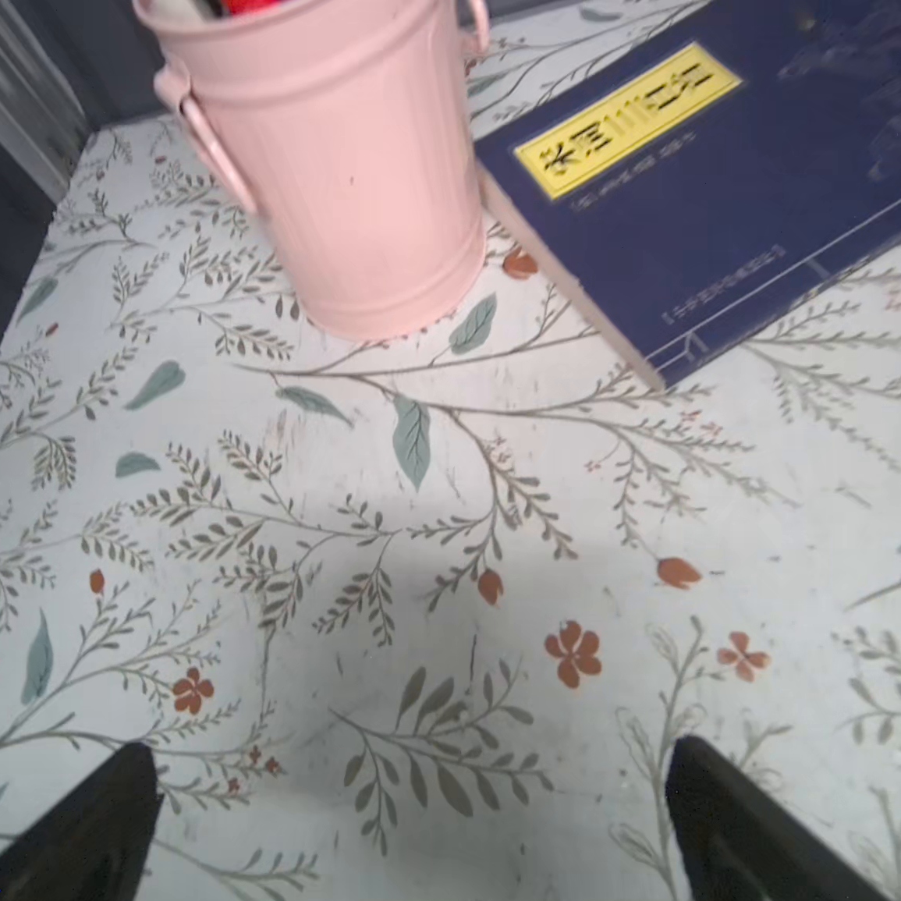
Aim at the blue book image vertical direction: Up.
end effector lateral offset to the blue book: 14.6 centimetres right.
